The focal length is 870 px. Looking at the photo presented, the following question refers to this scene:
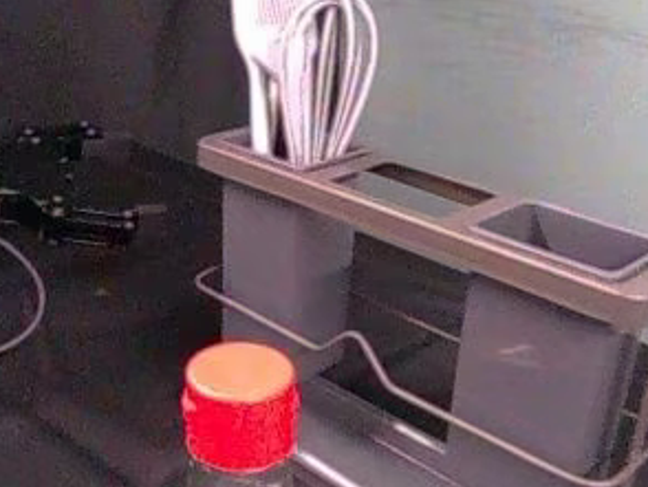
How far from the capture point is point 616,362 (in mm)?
346

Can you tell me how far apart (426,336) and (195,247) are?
208 millimetres

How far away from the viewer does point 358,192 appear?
0.386 meters

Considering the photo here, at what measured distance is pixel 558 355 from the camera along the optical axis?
1.127ft

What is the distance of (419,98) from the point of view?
1050mm

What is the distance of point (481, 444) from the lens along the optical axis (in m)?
0.378

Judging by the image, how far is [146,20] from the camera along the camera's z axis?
1.002 meters

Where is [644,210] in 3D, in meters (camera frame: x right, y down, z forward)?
(0.320, -0.033, 0.910)

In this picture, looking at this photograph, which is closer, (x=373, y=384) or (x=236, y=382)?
(x=236, y=382)

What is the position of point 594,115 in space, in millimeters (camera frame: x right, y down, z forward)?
(272, -131, 917)

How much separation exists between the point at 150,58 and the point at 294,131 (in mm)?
637

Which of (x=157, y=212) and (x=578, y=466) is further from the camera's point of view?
(x=157, y=212)

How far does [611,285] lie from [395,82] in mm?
782

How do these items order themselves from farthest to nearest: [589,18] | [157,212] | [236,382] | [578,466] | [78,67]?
1. [78,67]
2. [589,18]
3. [157,212]
4. [578,466]
5. [236,382]

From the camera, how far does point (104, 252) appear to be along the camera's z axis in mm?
688

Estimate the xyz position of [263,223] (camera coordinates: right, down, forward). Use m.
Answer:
(-0.031, -0.010, 0.439)

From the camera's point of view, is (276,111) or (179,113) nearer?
(276,111)

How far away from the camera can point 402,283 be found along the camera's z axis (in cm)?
67.9

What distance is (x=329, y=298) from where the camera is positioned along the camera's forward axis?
17.91 inches

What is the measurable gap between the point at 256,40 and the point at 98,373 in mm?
239

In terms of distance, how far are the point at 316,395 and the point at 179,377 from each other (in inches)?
3.56

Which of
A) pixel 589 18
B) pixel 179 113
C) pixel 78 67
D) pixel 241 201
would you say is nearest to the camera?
pixel 241 201

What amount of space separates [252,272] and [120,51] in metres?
0.630
